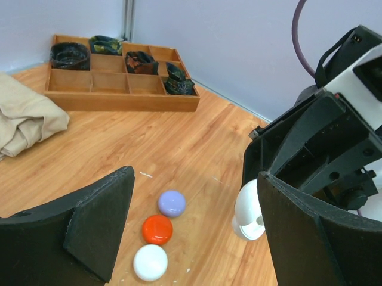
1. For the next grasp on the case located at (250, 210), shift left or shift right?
right
